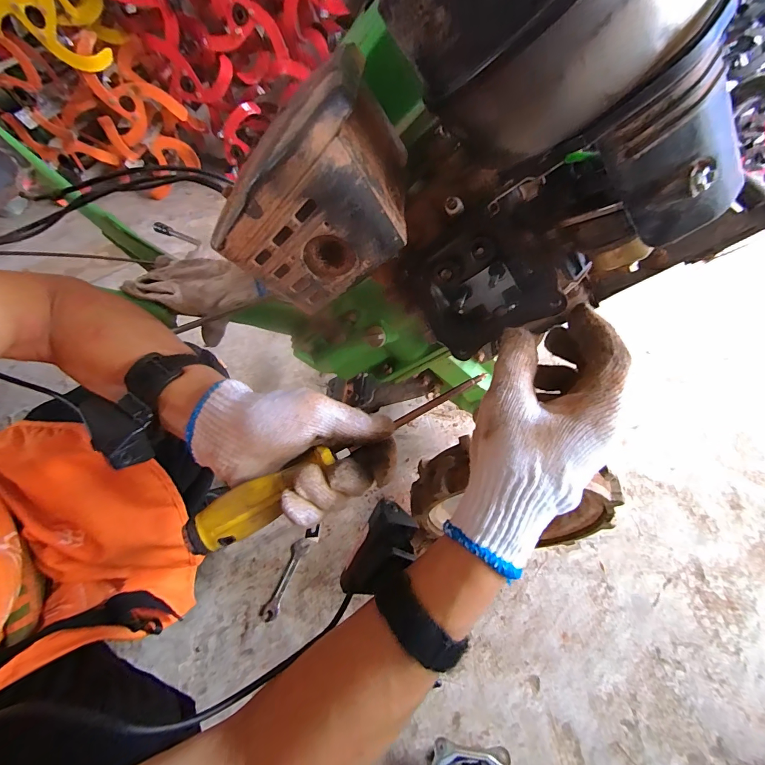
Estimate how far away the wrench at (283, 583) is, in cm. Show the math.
Edge pixels: (305, 538), (263, 622)
True span across the view ~ 17.9 cm
Apparent span = sqrt((305 - 263)**2 + (622 - 538)**2) = 94 px
Focal length ~ 370 px
Depth = focal length * true span / apparent span = 370 * 17.9 / 94 = 70.5 cm
